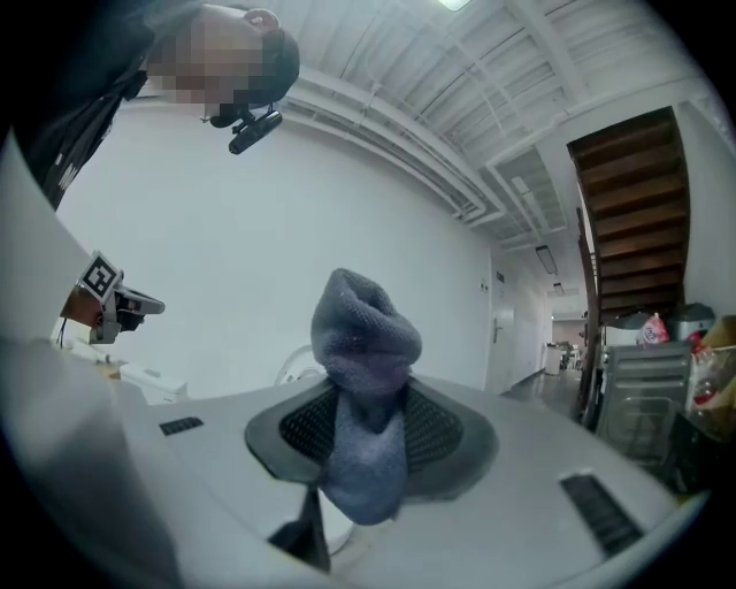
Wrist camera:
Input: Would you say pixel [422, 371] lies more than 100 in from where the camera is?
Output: No.
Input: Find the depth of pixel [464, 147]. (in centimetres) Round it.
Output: 123
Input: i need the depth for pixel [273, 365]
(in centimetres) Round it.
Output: 84
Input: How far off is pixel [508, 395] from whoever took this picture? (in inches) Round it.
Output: 80
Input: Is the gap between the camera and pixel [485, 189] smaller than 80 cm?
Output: No.
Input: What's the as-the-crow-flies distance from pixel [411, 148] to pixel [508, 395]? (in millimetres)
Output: 3371
